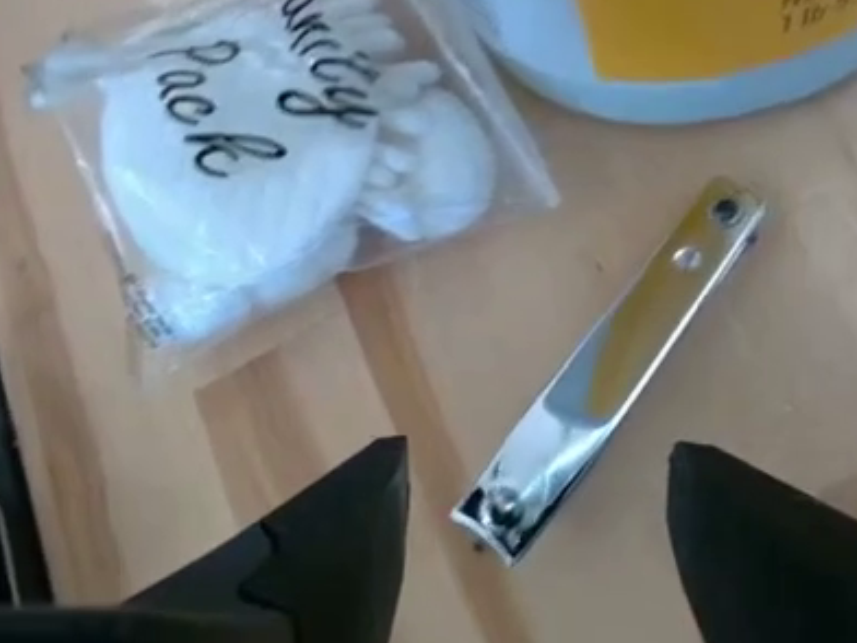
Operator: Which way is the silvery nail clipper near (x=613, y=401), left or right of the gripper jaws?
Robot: right
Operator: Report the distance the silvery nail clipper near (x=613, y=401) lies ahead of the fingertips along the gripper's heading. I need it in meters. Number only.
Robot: 0.021
